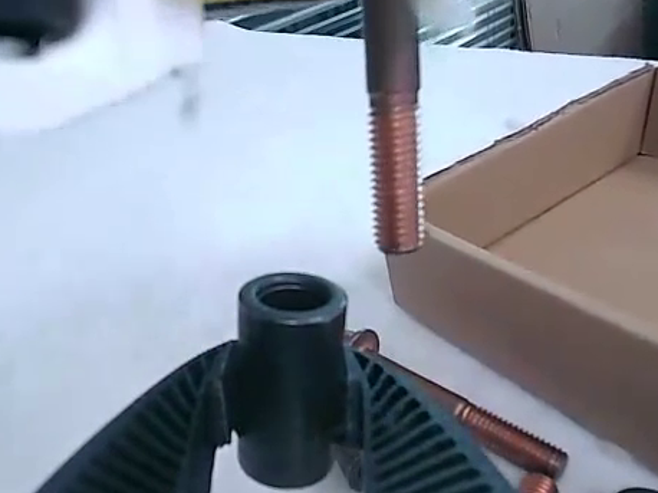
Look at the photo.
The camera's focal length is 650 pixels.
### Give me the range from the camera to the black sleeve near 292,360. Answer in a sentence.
In camera coordinates, the black sleeve near 292,360 has a depth of 0.11 m.

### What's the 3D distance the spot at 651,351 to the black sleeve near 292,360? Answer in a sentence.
The estimated distance from the black sleeve near 292,360 to the spot at 651,351 is 0.09 m.

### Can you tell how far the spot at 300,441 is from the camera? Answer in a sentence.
Looking through the camera, the spot at 300,441 is about 0.12 m away.

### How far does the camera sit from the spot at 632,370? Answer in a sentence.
The camera depth at the spot at 632,370 is 0.16 m.

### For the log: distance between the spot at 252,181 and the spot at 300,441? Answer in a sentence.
From the spot at 252,181 to the spot at 300,441 it is 0.23 m.

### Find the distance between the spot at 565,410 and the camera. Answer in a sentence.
The distance from the camera to the spot at 565,410 is 0.18 m.

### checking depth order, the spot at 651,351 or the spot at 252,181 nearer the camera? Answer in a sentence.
The spot at 651,351 and the spot at 252,181 differ in depth, and the closer of them is the spot at 651,351.

